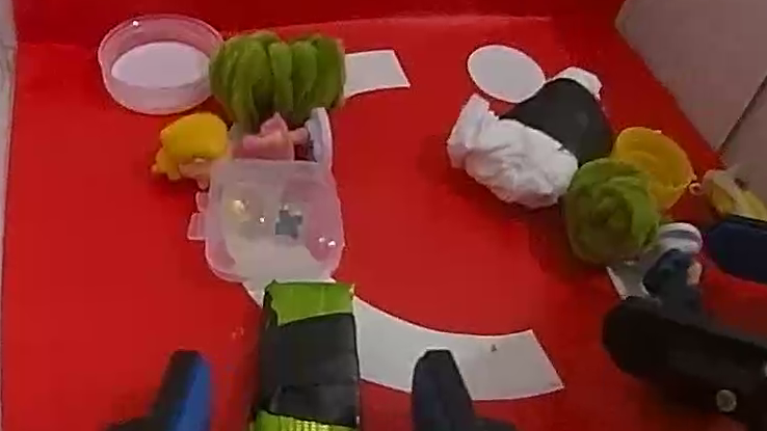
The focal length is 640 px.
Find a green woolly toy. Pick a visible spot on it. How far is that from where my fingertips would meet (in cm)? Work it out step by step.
Where the fingertips would meet: pixel (310, 373), depth ~ 13.1 cm
Green woolly toy: pixel (266, 74), depth ~ 17.9 cm
Ahead = object depth - fingertip depth = 17.9 - 13.1 = 4.8 cm
Right of the fingertips ~ -1.3 cm
Down from the fingertips ~ -7.3 cm
Total distance = sqrt(ahead**2 + right**2 + down**2) = sqrt(4.8**2 + (-1.3)**2 + (-7.3)**2) = 8.8 cm
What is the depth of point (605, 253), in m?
0.17
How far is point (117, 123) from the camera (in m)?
0.19
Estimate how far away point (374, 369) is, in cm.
14.8
